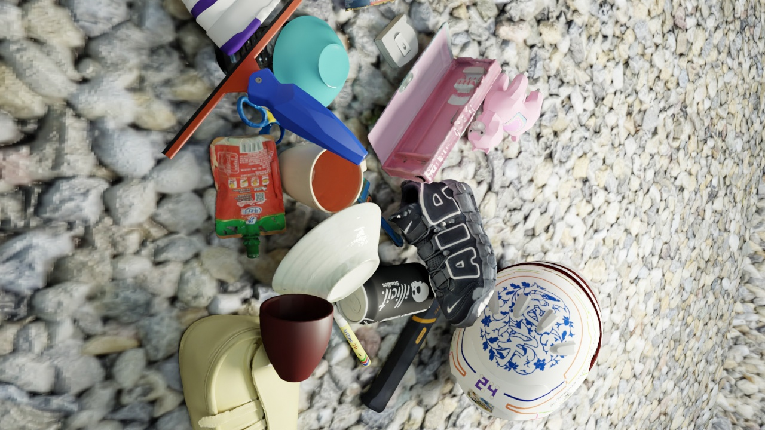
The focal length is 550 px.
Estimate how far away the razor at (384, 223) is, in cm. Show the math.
Opposite edges: (363, 179), (402, 246)
Real size across the line of sight ≈ 12.0 cm
Size in the image = √((402 - 363)² + (246 - 179)²) = 78 px
Depth = focal length × real size / size in the image = 550 × 12.0 / 78 = 84.6 cm
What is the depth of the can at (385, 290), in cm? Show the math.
Opposite edges: (336, 303), (430, 282)
Real size across the line of sight ≈ 14.6 cm
Size in the image = √((430 - 336)² + (303 - 282)²) = 96 px
Depth = focal length × real size / size in the image = 550 × 14.6 / 96 = 83.6 cm
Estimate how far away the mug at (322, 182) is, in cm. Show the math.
Opposite edges: (278, 156), (362, 186)
Real size across the line of sight ≈ 11.6 cm
Size in the image = √((362 - 278)² + (186 - 156)²) = 89 px
Depth = focal length × real size / size in the image = 550 × 11.6 / 89 = 71.7 cm
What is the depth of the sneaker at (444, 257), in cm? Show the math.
Opposite edges: (404, 181), (479, 314)
Real size across the line of sight ≈ 23.0 cm
Size in the image = √((479 - 404)² + (314 - 181)²) = 153 px
Depth = focal length × real size / size in the image = 550 × 23.0 / 153 = 82.7 cm
